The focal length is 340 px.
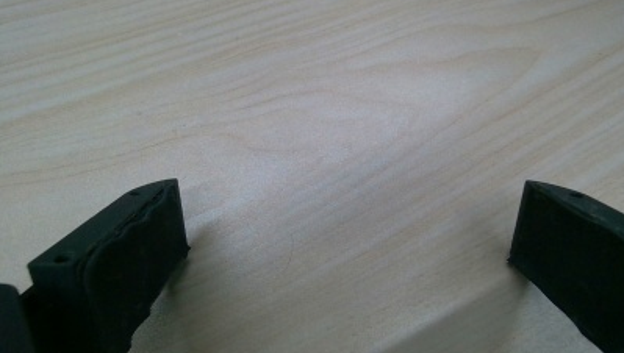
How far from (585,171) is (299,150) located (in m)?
0.098

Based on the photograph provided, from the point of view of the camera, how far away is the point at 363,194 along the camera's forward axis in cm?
10.9

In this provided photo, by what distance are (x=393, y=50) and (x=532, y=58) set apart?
0.183ft

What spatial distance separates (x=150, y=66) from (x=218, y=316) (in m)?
0.096

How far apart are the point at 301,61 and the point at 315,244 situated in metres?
0.071

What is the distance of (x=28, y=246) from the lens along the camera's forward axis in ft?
0.337

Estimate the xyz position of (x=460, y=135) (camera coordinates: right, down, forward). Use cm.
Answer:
(5.2, -1.5, 11.8)

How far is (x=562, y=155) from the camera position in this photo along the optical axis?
11.5 centimetres

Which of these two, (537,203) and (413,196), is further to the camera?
(413,196)

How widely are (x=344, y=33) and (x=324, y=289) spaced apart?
0.328 feet

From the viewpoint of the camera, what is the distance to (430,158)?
114mm

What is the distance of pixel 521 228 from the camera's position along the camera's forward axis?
8.2 cm

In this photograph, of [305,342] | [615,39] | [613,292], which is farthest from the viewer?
[615,39]

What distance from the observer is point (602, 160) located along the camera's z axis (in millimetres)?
115

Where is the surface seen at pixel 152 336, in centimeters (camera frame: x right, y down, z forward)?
(-4.3, 4.3, 9.2)

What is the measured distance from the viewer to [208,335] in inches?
3.64

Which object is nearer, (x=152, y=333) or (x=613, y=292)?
(x=613, y=292)

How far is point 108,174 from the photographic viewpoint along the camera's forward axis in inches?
4.42

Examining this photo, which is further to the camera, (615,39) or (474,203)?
(615,39)

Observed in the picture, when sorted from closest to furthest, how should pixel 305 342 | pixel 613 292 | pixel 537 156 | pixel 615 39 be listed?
pixel 613 292 → pixel 305 342 → pixel 537 156 → pixel 615 39

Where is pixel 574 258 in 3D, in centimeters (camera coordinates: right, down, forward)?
(5.5, 1.7, 6.9)

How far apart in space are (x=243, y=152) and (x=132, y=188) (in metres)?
0.037

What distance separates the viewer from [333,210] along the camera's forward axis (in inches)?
4.21
